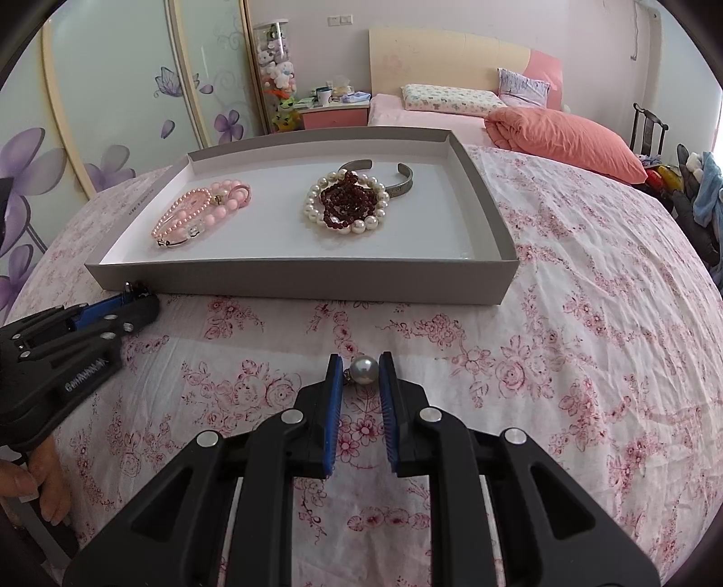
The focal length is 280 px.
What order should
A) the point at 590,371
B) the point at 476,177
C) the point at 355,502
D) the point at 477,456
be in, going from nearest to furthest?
the point at 477,456 < the point at 355,502 < the point at 590,371 < the point at 476,177

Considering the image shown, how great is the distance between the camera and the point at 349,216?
187mm

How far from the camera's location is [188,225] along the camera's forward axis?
20.2 cm

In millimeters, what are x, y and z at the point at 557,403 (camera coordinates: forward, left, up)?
(105, -98, -55)

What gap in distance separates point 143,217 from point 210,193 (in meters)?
0.087

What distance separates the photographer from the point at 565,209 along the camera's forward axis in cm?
21.0

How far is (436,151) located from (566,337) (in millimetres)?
224

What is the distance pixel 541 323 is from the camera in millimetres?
136

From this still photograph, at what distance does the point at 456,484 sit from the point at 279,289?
127mm

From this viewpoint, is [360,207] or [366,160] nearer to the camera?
[360,207]

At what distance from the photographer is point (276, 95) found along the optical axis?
5.147ft

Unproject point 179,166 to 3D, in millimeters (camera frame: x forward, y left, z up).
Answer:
(269, 227, 159)

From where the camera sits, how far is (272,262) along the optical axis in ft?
0.425

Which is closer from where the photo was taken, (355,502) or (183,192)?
(355,502)

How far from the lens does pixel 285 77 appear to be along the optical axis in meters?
1.464

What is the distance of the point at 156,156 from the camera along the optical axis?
0.917 m

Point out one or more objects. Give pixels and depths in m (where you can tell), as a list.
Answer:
- dark red bead strand (348, 201)
- single grey pearl (364, 370): 0.117 m
- grey metal cuff bangle (400, 187)
- orange quilt (565, 136): 0.709 m

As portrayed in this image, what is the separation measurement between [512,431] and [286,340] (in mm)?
114
